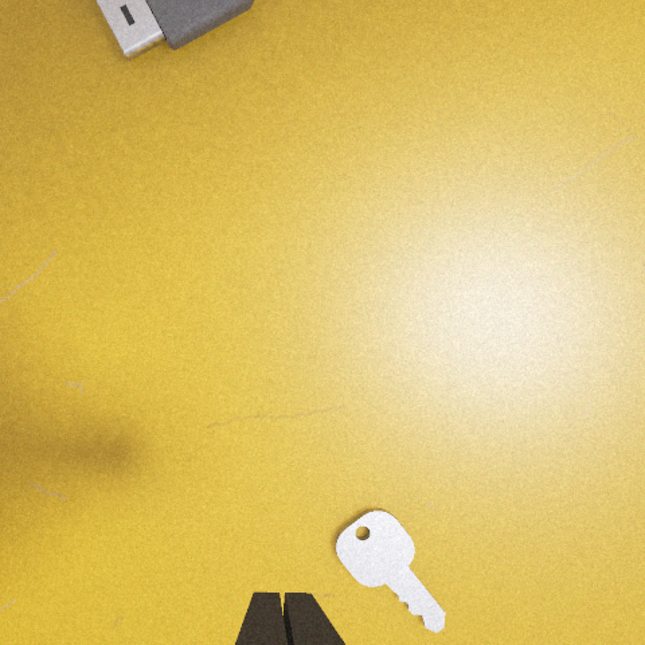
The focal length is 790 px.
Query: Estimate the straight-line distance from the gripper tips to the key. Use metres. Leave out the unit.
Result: 0.091
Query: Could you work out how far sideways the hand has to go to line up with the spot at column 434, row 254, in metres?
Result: right 0.045
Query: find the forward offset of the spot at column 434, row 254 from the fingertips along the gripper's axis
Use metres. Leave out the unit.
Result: 0.087
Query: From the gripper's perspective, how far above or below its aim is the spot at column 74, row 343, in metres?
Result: up 0.031
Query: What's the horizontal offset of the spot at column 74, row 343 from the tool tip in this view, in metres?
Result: left 0.047
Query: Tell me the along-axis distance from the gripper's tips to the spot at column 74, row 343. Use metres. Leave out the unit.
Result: 0.087
